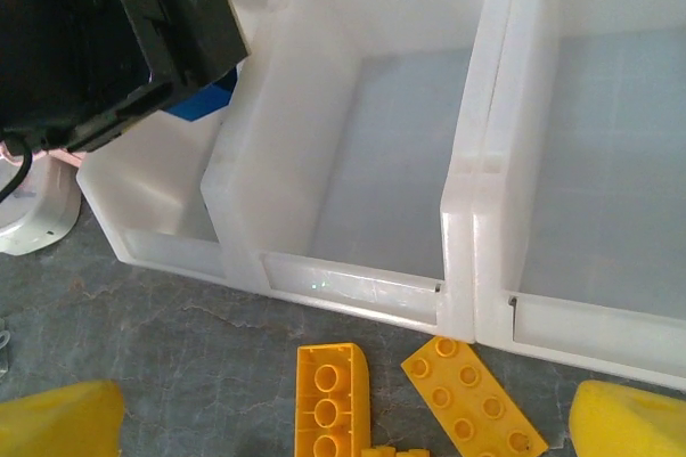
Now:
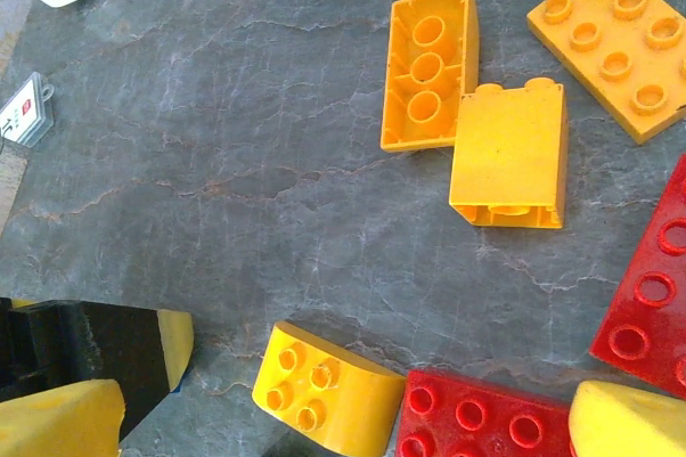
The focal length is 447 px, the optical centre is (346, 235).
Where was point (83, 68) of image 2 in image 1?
[39, 317]
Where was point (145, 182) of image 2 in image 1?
hidden
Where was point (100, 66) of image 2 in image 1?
[56, 318]
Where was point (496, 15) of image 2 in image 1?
[381, 347]
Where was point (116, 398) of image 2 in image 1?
on the gripper
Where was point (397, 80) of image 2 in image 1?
[304, 415]
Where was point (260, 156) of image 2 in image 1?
[200, 444]
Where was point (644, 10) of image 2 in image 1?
[478, 386]
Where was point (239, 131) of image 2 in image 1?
[182, 415]
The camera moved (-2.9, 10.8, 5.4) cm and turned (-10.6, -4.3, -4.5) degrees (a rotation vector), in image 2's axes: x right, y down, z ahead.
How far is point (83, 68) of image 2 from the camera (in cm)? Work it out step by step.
Match in image 1: (39, 317)
Lens distortion: small
Corrected for the turn = (39, 317) rotated by (10.6, 4.3, 4.5) degrees = (87, 210)
Shift in y = 210 - 68 = 142 px
Pixels from centre = 210 - 235 = -25 px
Depth = (focal length * move down - pixels from centre * move ahead) / shift = (447 * 10.8 - (-25) * 5.4) / 142 = (4827.6 - (-135)) / 142 = 4962.6 / 142 = 34.9 cm
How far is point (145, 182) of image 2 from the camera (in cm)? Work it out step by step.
Match in image 1: hidden, so can't triangulate
Depth by eye: about 27.5 cm
